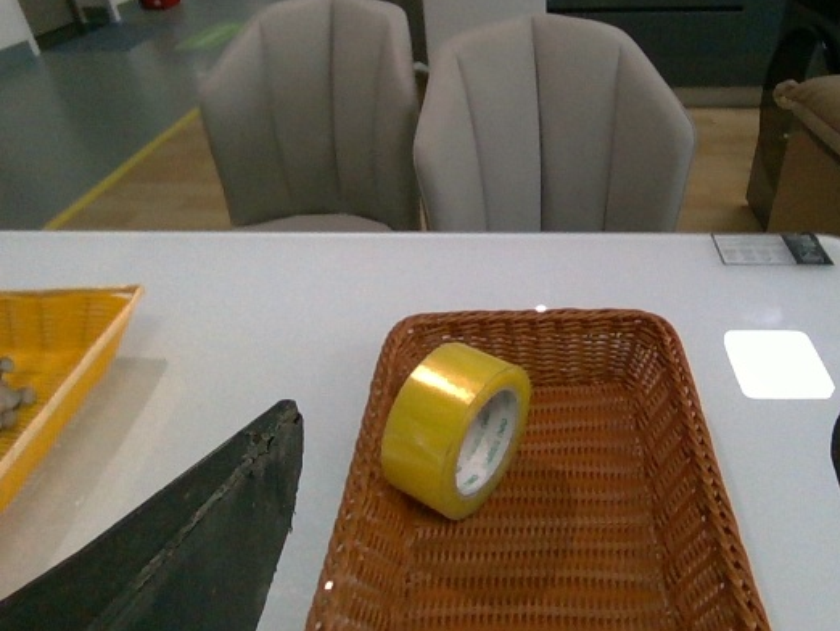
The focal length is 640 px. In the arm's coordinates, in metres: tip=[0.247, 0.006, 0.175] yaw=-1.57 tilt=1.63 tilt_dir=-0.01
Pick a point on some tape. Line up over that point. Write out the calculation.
Tape: at (459, 411)
Spot straight below the gripper: below the picture
Offset right in the picture: about -0.050 m
Offset up in the picture: about 0.255 m
Picture right, in the arm's axes = (cos(yaw), sin(yaw)) = (cos(-1.57), sin(-1.57)) = (0.001, -1.000)
Picture up, in the arm's axes = (-sin(yaw), cos(yaw)) = (1.000, 0.001)
Move = offset right * picture right + offset up * picture up = -0.050 * (0.001, -1.000) + 0.255 * (1.000, 0.001) = (0.255, 0.050) m
Target = tip + move = (0.247, 0.006) + (0.255, 0.050) = (0.502, 0.056) m
Length of the move = sqrt(0.255^2 + 0.050^2) = 0.260 m
Lined up before the move (within 0.02 m)? 0.260 >= 0.02, so no
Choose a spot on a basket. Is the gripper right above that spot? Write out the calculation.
Basket: at (602, 548)
Spot straight below the gripper: below the picture
Offset right in the picture: about 0.044 m
Offset up in the picture: about 0.232 m
Picture right, in the arm's axes = (cos(yaw), sin(yaw)) = (cos(-1.57), sin(-1.57)) = (0.001, -1.000)
Picture up, in the arm's axes = (-sin(yaw), cos(yaw)) = (1.000, 0.001)
Move = offset right * picture right + offset up * picture up = 0.044 * (0.001, -1.000) + 0.232 * (1.000, 0.001) = (0.232, -0.044) m
Target = tip + move = (0.247, 0.006) + (0.232, -0.044) = (0.479, -0.038) m
Length of the move = sqrt(0.232^2 + (-0.044)^2) = 0.236 m
Lined up (within 0.02 m)? 0.236 >= 0.02, so no
